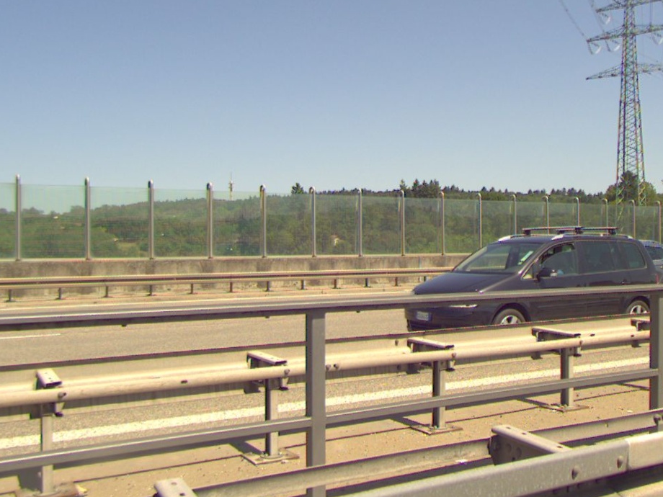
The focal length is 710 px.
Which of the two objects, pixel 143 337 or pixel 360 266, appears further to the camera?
pixel 360 266

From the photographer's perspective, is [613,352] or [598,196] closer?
[613,352]

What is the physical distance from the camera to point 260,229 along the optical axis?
25.4 m

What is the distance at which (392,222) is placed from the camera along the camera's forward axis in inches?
1120

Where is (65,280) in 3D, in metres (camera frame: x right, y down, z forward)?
(-7.81, 0.90, 21.15)

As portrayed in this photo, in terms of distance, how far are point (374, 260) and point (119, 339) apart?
17230 millimetres

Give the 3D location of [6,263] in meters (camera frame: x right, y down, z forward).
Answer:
(-9.63, 0.41, 21.42)

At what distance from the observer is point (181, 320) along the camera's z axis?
45.6 feet

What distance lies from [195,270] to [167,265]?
137 centimetres

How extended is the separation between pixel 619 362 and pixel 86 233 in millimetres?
18199

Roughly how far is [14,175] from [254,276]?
826 cm

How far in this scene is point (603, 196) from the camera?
34180mm

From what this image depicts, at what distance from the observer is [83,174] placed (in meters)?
22.6

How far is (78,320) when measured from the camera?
14.3 m

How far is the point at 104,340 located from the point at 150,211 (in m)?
13.1

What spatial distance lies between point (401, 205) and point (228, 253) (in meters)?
7.71

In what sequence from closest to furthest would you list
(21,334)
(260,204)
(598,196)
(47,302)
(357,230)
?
(21,334), (47,302), (260,204), (357,230), (598,196)

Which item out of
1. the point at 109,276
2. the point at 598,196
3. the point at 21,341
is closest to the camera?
the point at 21,341

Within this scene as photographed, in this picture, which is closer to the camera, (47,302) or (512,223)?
(47,302)

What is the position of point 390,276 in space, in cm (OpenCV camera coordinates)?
(236, 108, 2801)

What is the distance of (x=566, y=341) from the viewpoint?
5822 mm

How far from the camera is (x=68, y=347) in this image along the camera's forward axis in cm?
1049

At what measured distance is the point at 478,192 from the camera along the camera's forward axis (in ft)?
99.8
